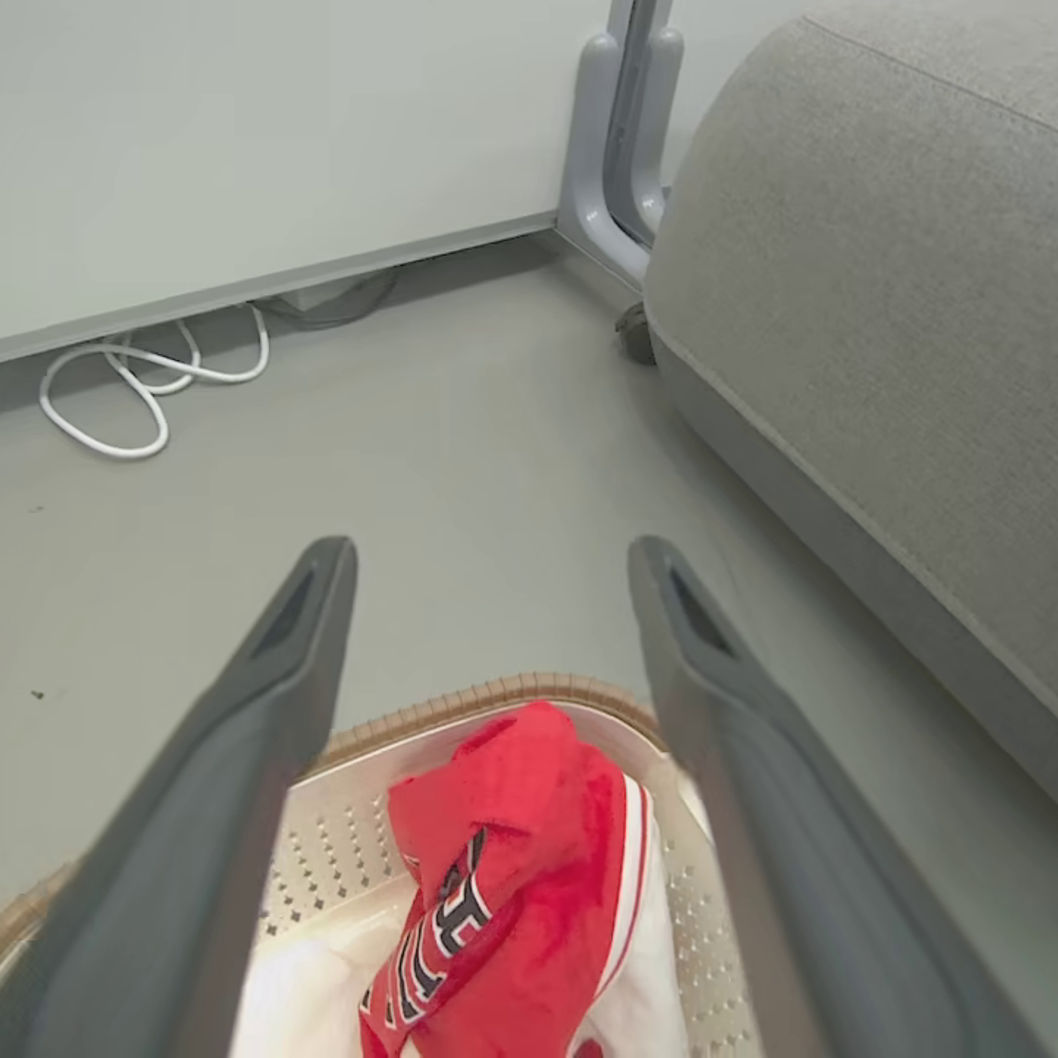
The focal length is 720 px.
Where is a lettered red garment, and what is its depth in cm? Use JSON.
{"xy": [520, 820], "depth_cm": 26.2}
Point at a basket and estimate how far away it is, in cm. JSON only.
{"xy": [337, 876], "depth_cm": 34.0}
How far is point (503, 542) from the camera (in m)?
0.554
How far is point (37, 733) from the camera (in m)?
0.426
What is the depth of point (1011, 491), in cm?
34.5
